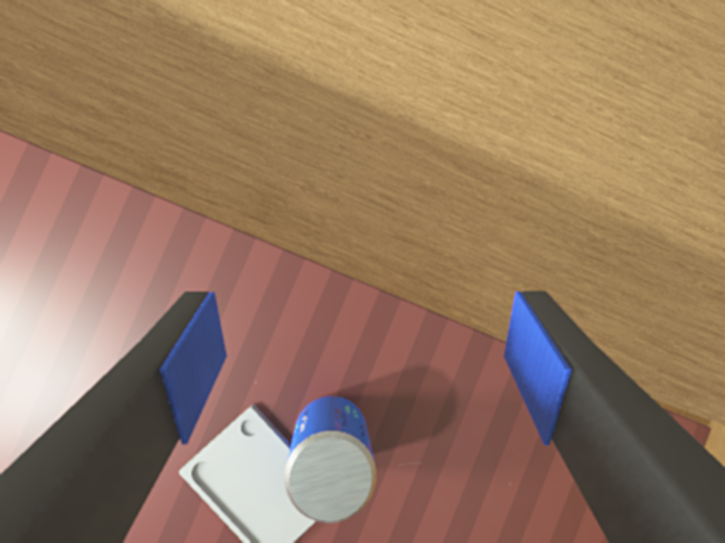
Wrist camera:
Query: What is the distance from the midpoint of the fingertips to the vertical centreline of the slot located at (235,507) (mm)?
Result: about 244 mm
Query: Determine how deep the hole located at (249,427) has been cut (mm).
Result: about 5 mm
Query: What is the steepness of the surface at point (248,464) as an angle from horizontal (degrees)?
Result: about 0 degrees
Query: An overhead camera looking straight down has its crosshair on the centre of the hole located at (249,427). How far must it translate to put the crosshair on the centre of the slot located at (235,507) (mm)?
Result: about 81 mm
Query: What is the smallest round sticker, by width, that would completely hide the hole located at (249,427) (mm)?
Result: about 18 mm
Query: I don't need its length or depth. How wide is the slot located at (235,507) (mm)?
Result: about 25 mm
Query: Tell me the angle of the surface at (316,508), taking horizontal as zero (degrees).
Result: about 1 degree
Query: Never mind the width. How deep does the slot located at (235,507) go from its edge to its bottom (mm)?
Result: about 6 mm
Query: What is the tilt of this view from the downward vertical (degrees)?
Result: about 4 degrees
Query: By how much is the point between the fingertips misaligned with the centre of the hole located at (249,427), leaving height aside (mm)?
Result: about 168 mm
